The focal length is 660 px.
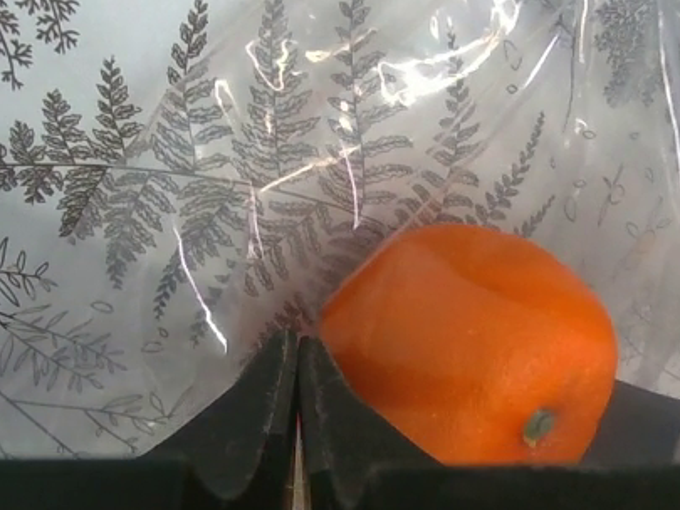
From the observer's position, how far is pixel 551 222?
209mm

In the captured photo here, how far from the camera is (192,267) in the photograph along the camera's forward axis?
0.490ft

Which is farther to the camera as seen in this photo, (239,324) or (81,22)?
(239,324)

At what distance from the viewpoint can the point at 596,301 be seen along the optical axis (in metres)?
0.16

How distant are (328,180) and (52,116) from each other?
6.4cm

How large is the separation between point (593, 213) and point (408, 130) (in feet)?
0.28

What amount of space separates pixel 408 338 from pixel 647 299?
0.15m

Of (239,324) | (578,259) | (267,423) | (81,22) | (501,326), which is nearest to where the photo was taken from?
(267,423)

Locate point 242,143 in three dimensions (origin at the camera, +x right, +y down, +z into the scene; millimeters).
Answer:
(-21, -24, 144)

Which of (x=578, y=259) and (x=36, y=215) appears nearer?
(x=36, y=215)

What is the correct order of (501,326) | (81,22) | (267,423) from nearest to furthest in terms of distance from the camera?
1. (267,423)
2. (81,22)
3. (501,326)

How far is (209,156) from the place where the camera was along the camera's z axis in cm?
14.1

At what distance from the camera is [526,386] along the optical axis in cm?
13.9

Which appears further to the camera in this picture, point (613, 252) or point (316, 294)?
point (613, 252)

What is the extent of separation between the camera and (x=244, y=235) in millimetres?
153

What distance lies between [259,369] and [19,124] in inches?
2.50

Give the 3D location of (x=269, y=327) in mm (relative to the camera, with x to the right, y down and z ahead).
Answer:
(-18, 19, 168)

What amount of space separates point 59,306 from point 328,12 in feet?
0.28

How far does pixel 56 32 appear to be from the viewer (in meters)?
0.12

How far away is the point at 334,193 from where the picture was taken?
0.532ft

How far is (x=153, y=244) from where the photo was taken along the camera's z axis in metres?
0.14

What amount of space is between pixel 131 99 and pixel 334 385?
0.224ft

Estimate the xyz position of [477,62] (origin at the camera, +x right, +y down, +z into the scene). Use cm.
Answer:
(3.4, -4.8, 16.9)
